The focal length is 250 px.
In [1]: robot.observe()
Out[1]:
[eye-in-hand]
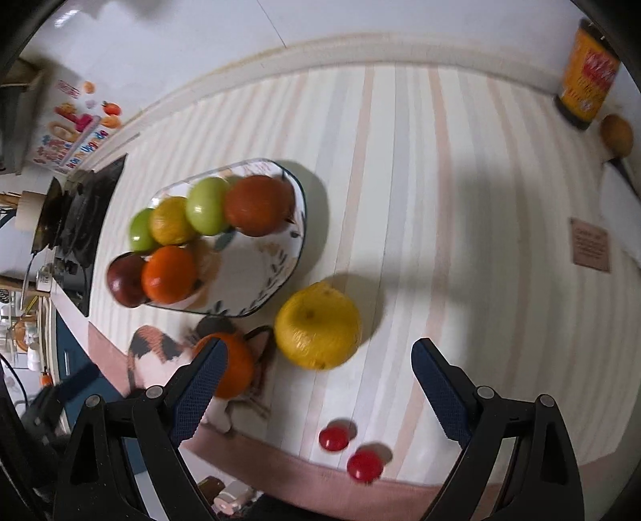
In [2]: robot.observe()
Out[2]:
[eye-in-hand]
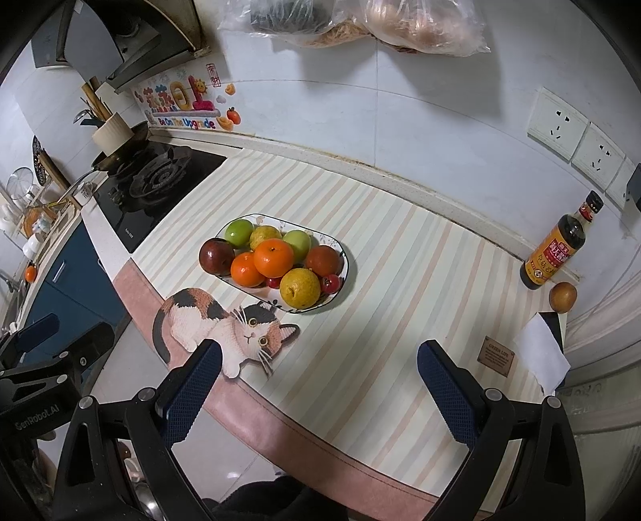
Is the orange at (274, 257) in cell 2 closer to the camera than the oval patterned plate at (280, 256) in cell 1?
No.

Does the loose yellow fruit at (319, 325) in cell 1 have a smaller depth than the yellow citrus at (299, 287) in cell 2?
Yes.

